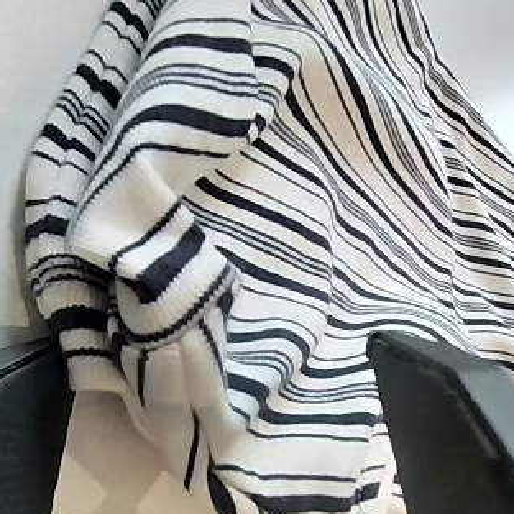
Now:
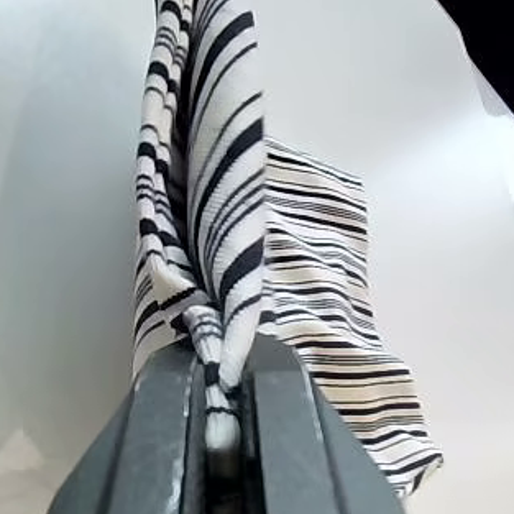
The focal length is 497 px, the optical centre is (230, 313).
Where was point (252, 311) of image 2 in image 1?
moved
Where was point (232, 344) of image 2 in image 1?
moved
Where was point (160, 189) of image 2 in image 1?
moved
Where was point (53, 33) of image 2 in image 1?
out of view
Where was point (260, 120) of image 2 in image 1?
moved
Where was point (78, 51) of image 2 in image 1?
out of view
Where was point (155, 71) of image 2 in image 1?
moved
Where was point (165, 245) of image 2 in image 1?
moved
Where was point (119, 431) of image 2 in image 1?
on the gripper
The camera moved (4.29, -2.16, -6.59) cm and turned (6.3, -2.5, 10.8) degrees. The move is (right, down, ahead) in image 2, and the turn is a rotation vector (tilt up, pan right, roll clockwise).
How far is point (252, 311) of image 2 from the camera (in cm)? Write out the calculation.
Same point in image 1: it moved, so can't triangulate
Depth by eye ≈ 8.7 cm
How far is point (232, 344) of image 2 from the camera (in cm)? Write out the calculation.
Same point in image 1: it moved, so can't triangulate
Depth by eye ≈ 8.2 cm
